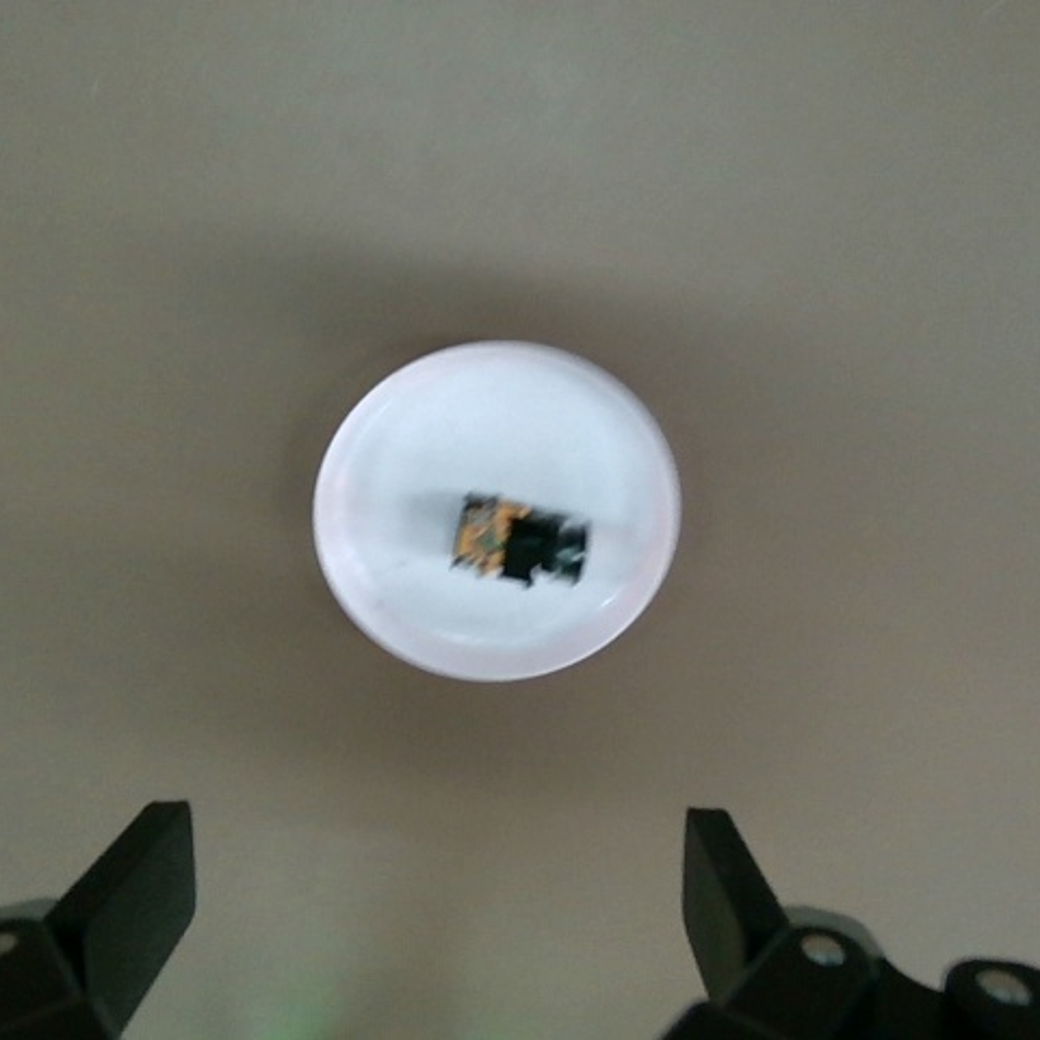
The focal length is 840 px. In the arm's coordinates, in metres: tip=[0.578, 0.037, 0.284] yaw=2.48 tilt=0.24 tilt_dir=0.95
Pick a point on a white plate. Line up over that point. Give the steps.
White plate: pixel (527, 423)
Going straight down, the gripper lands at: (468, 447)
Offset right in the image ≈ 0.030 m
Offset up in the image ≈ 0.012 m
Image right, in the arm's axes = (cos(yaw), sin(yaw)) = (cos(2.48), sin(2.48)) = (-0.789, 0.614)
Image up, in the arm's axes = (-sin(yaw), cos(yaw)) = (-0.614, -0.789)
Move = offset right × image right + offset up × image up = 0.030 × (-0.789, 0.614) + 0.012 × (-0.614, -0.789) = (-0.031, 0.009) m
New position = tip + move = (0.578, 0.037) + (-0.031, 0.009) = (0.547, 0.046) m
Distance to move = √((-0.031)² + 0.009²) = 0.032 m
Lined up before the move (within 0.02 m)? 0.032 ≥ 0.02, so no
